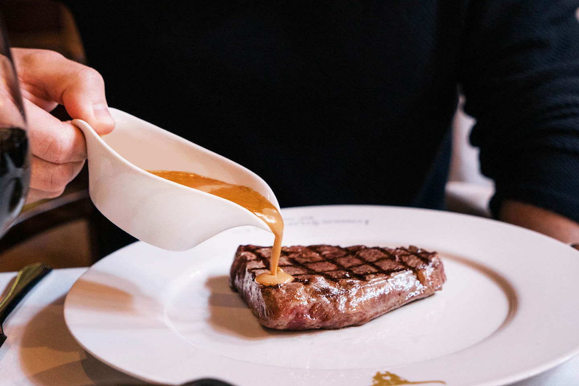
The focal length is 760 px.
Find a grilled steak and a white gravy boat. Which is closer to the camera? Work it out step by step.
Grilled steak: pixel (333, 283), depth ≈ 48.7 cm
White gravy boat: pixel (160, 195), depth ≈ 43.6 cm
Comparison: 43.6 < 48.7
Closer: white gravy boat
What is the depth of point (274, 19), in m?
0.697
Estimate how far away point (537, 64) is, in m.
0.665
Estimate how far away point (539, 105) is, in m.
0.647
